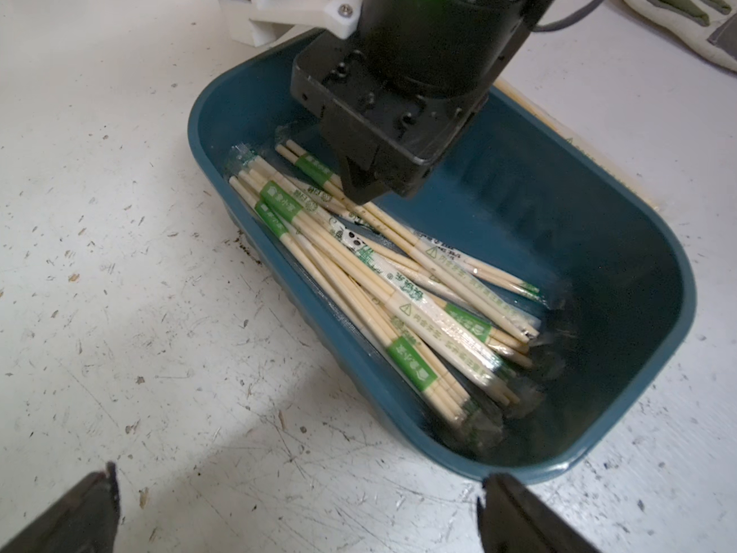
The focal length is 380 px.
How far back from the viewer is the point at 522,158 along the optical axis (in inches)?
9.79

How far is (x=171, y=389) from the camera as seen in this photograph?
19.3 cm

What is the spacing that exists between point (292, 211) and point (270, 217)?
1.8cm

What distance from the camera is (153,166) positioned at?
10.05 inches

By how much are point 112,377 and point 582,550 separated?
21.3 centimetres

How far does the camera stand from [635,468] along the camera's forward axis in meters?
0.222

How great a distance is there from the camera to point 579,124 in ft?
1.107

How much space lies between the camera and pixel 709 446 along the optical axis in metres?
0.234

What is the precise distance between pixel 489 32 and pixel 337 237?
13.2 cm

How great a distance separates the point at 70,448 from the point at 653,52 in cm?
53.9

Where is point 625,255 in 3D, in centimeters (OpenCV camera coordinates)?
(13.0, -1.0, 22.5)

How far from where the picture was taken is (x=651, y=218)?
0.682 ft

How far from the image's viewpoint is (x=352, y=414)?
206 mm

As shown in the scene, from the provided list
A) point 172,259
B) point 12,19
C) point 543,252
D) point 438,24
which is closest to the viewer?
point 438,24

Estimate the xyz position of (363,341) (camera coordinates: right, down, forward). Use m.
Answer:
(-0.005, 0.036, 0.228)

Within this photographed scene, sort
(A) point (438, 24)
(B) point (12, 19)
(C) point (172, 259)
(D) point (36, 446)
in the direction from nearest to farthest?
(A) point (438, 24) < (D) point (36, 446) < (C) point (172, 259) < (B) point (12, 19)

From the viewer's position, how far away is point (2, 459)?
0.163 meters

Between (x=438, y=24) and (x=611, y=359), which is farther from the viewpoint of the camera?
(x=611, y=359)

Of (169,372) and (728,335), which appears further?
(728,335)

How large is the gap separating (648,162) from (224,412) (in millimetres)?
347

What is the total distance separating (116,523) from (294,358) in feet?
0.423

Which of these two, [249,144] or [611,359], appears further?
[249,144]

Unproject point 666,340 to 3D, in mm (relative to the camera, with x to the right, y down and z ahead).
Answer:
(119, 25, 180)
